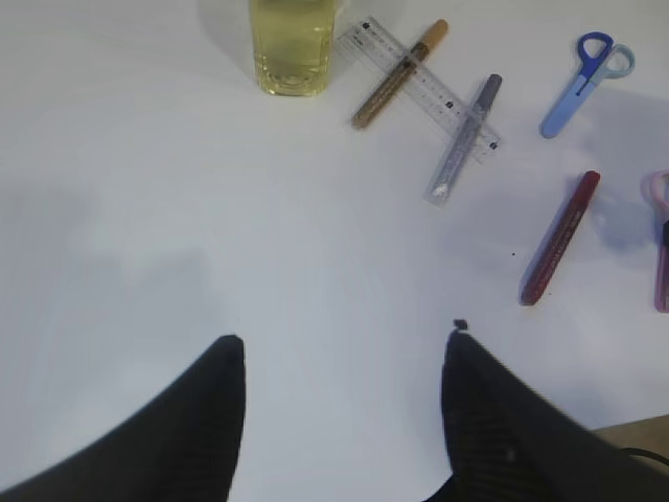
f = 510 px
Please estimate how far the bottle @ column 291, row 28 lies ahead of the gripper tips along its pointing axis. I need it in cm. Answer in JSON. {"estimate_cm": 28.0}
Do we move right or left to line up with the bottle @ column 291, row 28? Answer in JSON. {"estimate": "left"}
